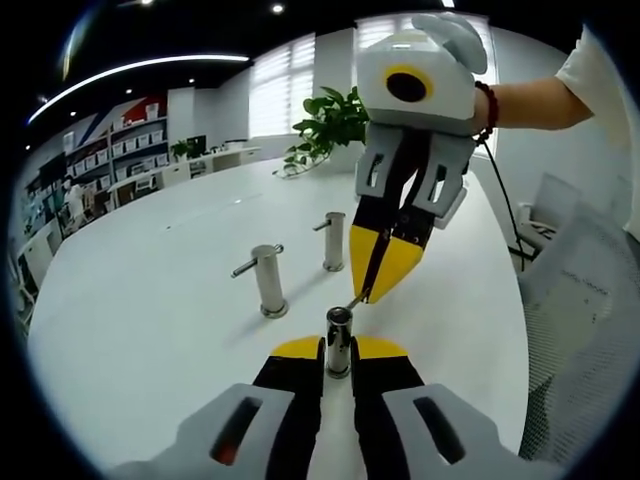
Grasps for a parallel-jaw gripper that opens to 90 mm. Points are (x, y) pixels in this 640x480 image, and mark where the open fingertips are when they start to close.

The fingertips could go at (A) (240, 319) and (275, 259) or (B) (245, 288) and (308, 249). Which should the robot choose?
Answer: A

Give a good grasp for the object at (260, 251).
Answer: [[245, 277], [287, 292]]

